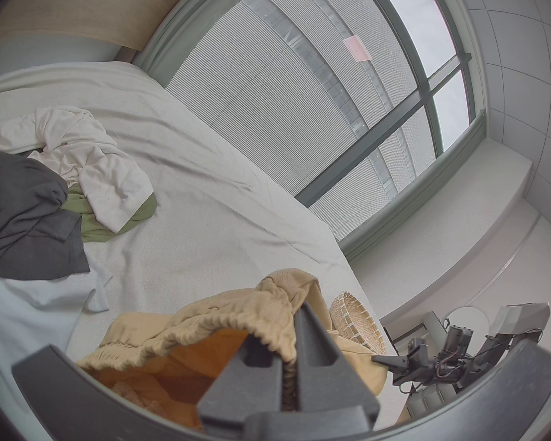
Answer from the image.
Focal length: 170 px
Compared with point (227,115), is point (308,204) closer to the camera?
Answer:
no
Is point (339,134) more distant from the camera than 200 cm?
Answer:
no
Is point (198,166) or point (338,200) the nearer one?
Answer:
point (198,166)
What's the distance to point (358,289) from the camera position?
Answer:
100.9 cm
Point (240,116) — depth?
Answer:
102.4 cm
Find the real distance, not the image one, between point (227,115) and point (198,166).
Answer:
70.3 cm
